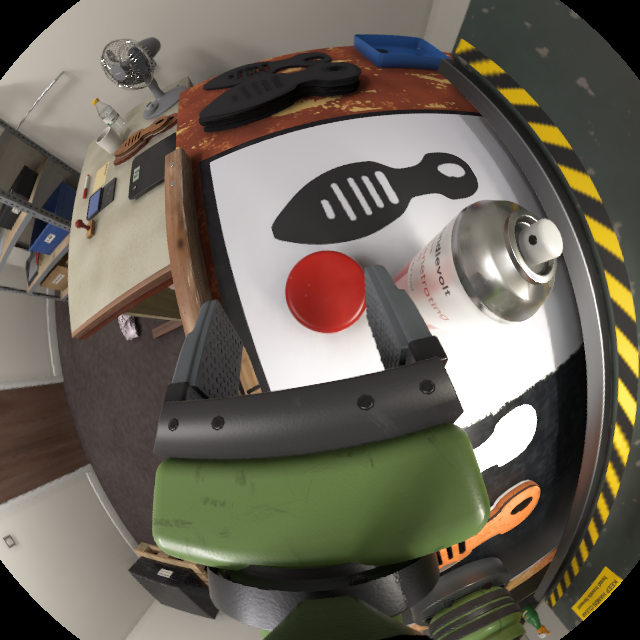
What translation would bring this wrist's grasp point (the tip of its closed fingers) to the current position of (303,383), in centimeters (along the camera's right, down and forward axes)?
(-0.2, 6.5, 8.6)

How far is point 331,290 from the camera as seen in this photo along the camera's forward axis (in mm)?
175

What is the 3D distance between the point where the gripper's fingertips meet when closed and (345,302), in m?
0.054

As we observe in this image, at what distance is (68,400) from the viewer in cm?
122.7

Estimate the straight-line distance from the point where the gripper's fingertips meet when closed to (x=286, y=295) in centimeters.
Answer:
5.1

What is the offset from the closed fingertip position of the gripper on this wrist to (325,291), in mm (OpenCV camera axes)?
(17, -15, 45)

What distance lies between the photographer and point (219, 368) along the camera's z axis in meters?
0.106

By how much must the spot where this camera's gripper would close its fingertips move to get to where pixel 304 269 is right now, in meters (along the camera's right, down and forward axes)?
(0.001, -0.032, 0.047)

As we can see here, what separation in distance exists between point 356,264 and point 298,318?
0.195ft

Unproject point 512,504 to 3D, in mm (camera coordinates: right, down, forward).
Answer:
(248, 238, 172)

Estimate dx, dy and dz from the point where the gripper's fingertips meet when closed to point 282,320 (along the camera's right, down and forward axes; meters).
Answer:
(-0.022, 0.006, 0.091)

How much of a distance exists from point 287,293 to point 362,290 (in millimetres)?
56

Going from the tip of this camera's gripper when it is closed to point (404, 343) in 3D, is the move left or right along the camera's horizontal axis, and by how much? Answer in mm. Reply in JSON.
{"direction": "right", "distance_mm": 42}

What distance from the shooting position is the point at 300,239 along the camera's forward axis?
22.4 cm

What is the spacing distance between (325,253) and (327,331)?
59 millimetres

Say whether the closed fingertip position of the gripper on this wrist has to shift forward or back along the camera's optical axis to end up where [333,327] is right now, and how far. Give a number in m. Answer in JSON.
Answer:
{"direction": "forward", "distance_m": 0.043}

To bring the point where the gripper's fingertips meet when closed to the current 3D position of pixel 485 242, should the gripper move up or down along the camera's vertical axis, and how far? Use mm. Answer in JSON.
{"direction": "up", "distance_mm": 25}

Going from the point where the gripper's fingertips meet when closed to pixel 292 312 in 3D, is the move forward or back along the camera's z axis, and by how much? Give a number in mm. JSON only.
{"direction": "forward", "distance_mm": 47}

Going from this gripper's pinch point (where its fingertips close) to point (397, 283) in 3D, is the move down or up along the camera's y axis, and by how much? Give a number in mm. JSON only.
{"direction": "up", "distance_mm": 24}

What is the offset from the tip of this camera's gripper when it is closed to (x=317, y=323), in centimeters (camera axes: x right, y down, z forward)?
(1.1, 0.8, 4.4)
